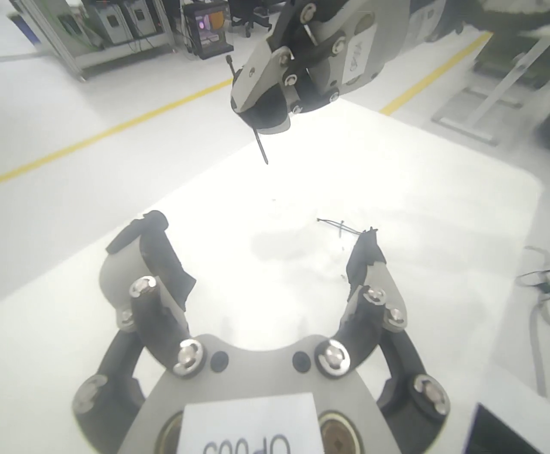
Give a pixel on a white label, and its distance along the optical axis in millimeters. (250, 424), 47 millimeters
The spot at (243, 18) nearer to the lens than the table located at (430, 193)? No.
Which of the spot at (169, 58) or the spot at (459, 358) is the shorter distance from the camera? The spot at (459, 358).
Camera-wise, the spot at (88, 170) or the spot at (230, 251), which is closer? The spot at (230, 251).
